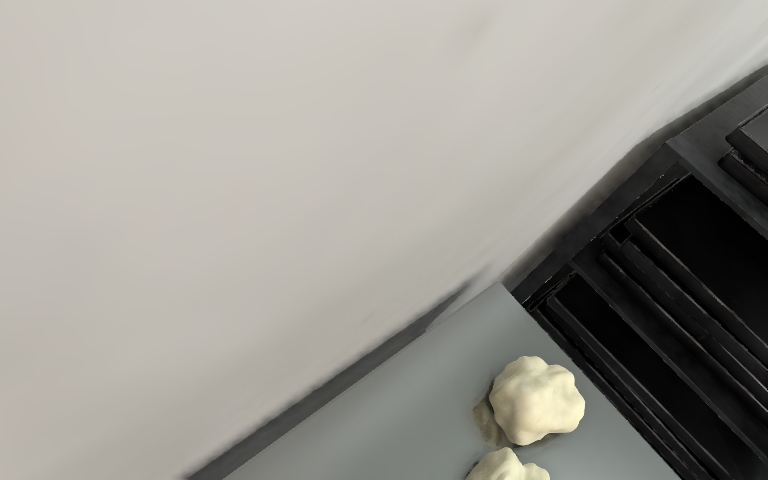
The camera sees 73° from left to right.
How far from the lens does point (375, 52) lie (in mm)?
176

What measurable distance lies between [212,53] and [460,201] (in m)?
0.289

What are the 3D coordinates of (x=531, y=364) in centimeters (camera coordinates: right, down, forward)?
(18.8, 15.8, 66.6)

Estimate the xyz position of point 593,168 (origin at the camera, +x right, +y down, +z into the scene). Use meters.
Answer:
(0.301, -0.103, 0.753)

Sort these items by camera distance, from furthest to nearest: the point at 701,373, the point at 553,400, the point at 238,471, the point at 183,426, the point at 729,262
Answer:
1. the point at 729,262
2. the point at 701,373
3. the point at 553,400
4. the point at 238,471
5. the point at 183,426

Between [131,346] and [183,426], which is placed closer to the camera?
[131,346]

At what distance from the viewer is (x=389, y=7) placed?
6.42 inches

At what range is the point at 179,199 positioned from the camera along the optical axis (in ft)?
0.549

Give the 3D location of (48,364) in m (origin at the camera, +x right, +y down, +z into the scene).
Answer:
(-0.122, 0.045, 0.191)

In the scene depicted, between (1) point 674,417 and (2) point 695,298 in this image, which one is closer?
(2) point 695,298

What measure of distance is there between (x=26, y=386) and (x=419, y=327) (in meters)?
0.672

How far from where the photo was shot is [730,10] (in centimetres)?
52.7

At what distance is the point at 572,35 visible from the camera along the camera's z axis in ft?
0.942

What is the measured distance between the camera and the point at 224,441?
506 millimetres

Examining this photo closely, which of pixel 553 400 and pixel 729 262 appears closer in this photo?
pixel 553 400

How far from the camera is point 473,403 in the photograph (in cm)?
65.7

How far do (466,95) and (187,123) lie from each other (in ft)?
0.493

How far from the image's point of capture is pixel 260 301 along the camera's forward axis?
28.3 centimetres

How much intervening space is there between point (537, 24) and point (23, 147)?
0.706 feet

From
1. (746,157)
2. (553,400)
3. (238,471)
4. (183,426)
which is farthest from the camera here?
(746,157)

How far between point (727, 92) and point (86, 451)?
1.525 meters

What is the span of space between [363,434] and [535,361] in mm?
242

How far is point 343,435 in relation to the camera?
1.883ft
